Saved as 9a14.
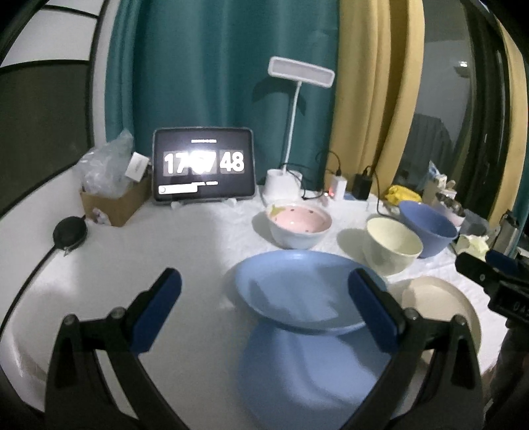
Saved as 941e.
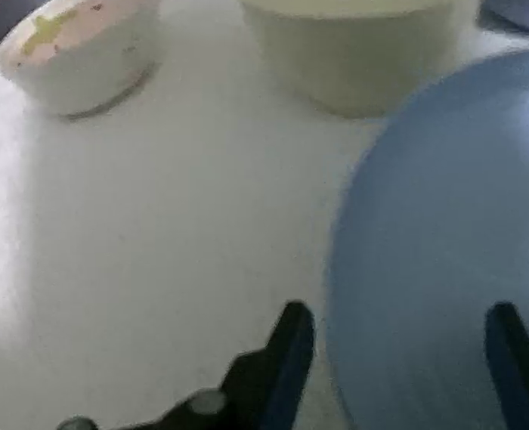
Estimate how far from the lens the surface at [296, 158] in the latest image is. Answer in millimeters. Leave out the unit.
207
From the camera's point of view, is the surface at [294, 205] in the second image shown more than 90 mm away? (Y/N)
Y
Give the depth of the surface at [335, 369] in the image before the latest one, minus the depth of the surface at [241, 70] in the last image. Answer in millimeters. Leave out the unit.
-105
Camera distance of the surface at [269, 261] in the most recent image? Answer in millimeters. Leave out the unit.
176
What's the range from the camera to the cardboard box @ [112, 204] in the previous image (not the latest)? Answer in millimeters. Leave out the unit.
304
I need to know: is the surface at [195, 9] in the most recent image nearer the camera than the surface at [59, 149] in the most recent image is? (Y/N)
N
